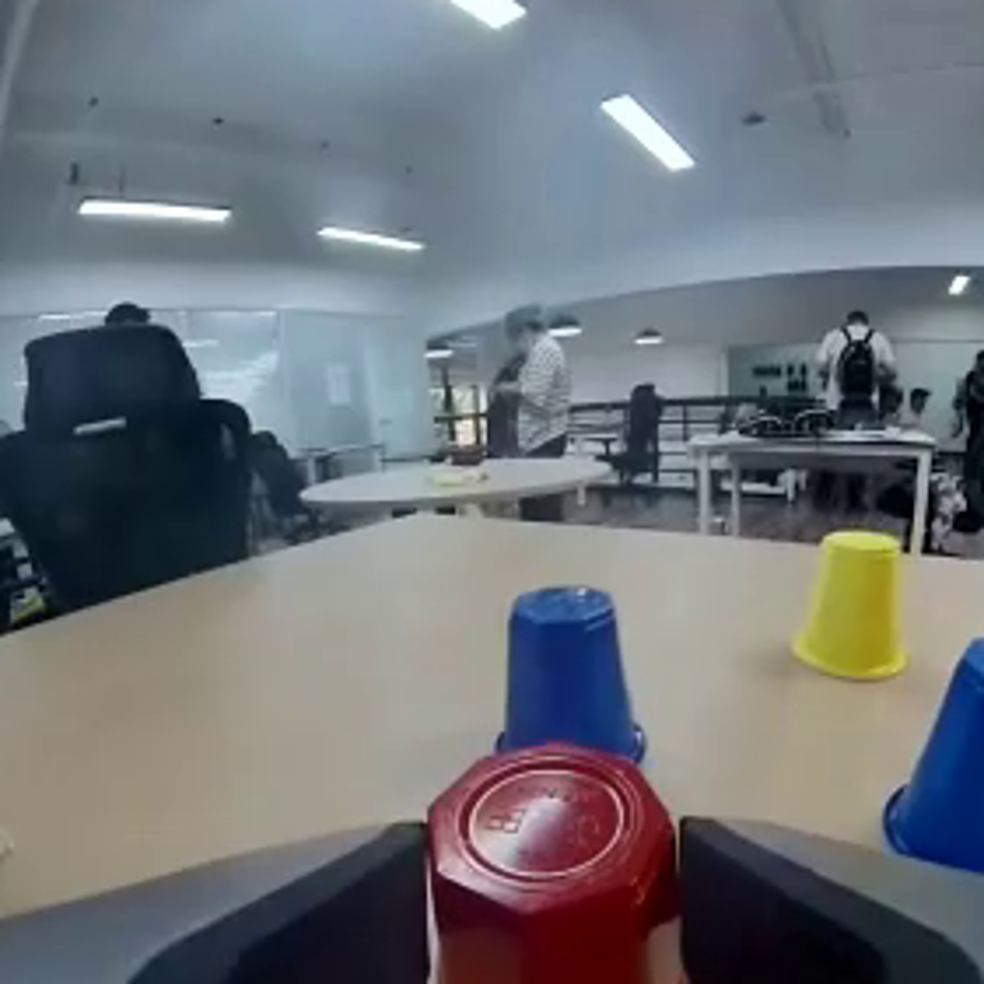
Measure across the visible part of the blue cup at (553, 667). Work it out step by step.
Actual span: about 4.8 cm
Opposite edges: (508, 664), (620, 673)
Apparent span = sqrt((620 - 508)^2 + (673 - 664)^2) = 112 px
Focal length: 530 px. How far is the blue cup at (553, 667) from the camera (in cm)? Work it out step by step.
Distance from the camera = focal length * actual span / apparent span = 530 * 4.8 / 112 = 22.7 cm
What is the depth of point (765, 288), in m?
4.788
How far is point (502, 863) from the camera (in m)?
0.088
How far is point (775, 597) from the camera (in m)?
0.432
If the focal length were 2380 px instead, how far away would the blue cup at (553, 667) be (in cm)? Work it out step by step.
Distance from the camera = focal length * actual span / apparent span = 2380 * 4.8 / 112 = 102.0 cm
